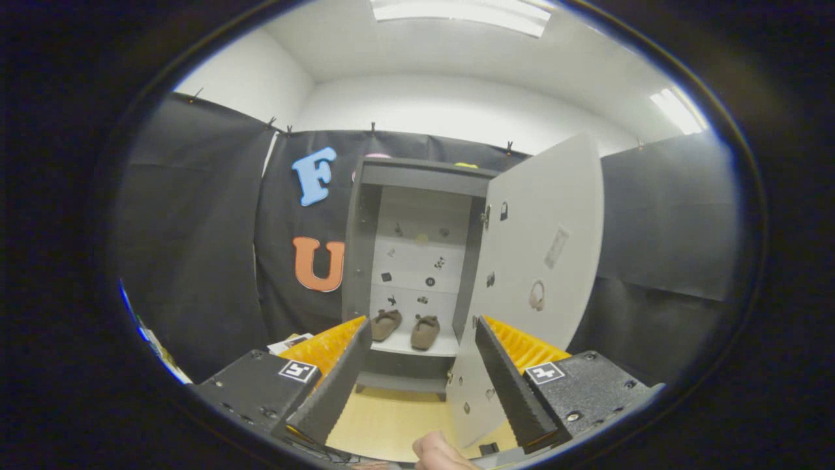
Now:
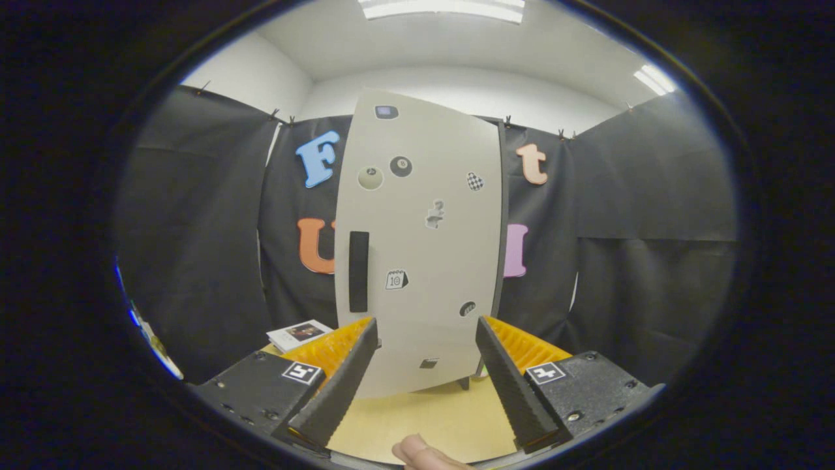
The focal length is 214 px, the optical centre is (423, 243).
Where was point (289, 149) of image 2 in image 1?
[286, 161]
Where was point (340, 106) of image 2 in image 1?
[339, 115]
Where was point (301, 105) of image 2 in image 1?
[299, 111]
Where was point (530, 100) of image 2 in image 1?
[535, 120]
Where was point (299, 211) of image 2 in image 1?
[294, 229]
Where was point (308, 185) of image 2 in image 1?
[303, 203]
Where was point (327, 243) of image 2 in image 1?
[322, 263]
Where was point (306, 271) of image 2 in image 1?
[301, 287]
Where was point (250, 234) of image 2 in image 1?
[246, 249]
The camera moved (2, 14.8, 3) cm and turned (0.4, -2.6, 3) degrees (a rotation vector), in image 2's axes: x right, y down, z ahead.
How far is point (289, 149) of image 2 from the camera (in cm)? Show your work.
Match in image 1: (286, 161)
Lens distortion: too large to triangulate
Depth by eye ≈ 97.1 cm
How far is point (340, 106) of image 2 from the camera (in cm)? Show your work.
Match in image 1: (339, 115)
Lens distortion: too large to triangulate
Depth by eye ≈ 110.0 cm
